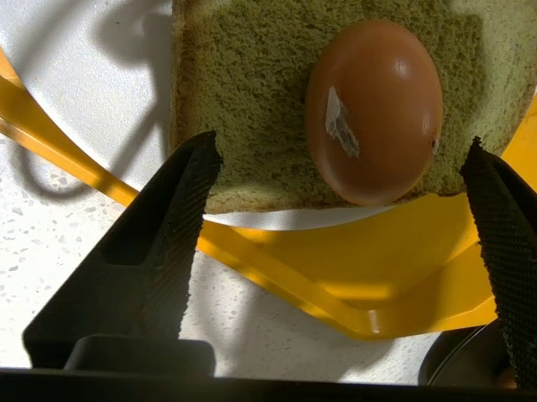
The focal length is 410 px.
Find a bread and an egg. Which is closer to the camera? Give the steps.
Bread: at (249, 59), depth ≈ 12.8 cm
Egg: at (373, 111), depth ≈ 10.7 cm
Compare the depths: 10.7 < 12.8
Answer: egg
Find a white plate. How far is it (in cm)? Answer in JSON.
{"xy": [53, 40], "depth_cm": 12.1}
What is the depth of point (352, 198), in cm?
12.9
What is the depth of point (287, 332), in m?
0.258
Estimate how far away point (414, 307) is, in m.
0.257
